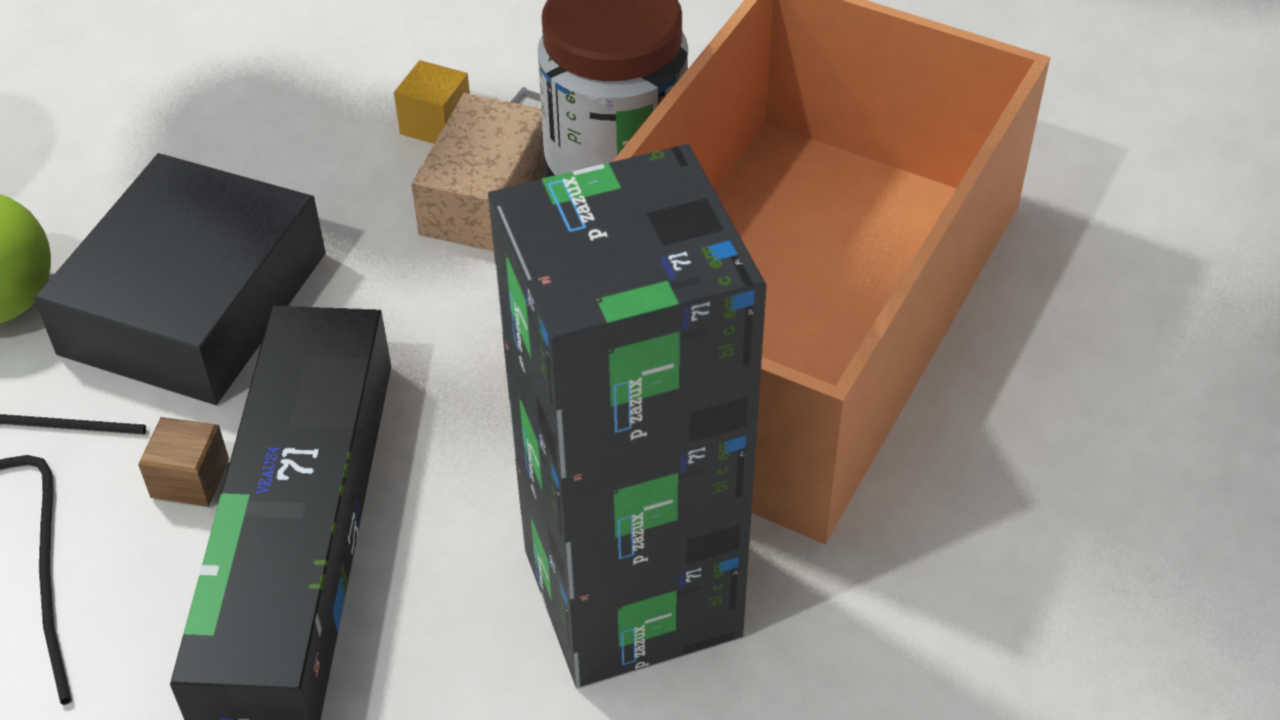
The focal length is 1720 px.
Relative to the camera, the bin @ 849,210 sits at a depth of 31.6 inches.
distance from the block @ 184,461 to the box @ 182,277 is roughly 3.6 inches
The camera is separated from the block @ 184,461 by 26.8 inches.
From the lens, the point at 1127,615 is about 25.9 inches away.
